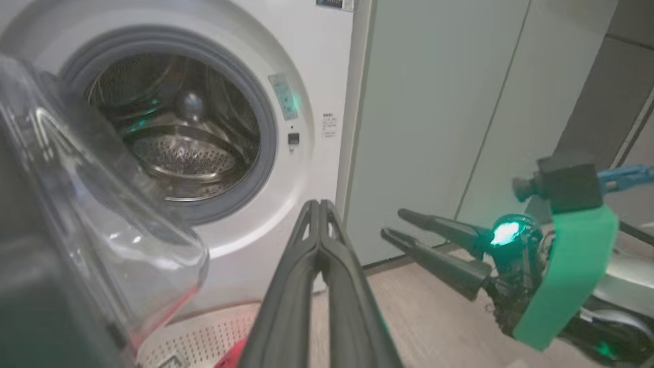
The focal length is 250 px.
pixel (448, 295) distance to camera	783 mm
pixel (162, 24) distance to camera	338 mm
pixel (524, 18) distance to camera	543 mm
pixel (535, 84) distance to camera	655 mm
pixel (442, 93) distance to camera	552 mm
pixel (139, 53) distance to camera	355 mm
